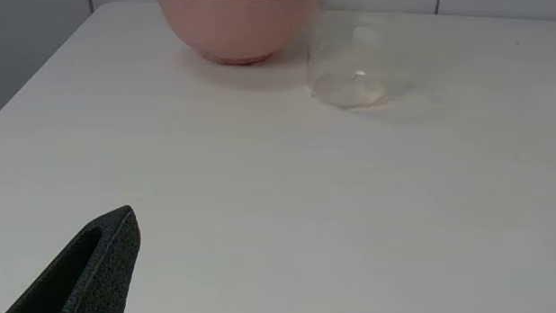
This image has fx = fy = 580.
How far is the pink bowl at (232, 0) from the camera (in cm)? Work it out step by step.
Physical size ≈ 13.2 cm
Edge pixels: (161, 7), (313, 7)
Size in pixels = 313 − 161 = 152 px
Distance from the camera = focal length × physical size ÷ size in pixels = 580 × 13.2 ÷ 152 = 50.4 cm
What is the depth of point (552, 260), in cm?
35.1
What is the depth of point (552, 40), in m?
0.594
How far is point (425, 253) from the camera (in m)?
0.353
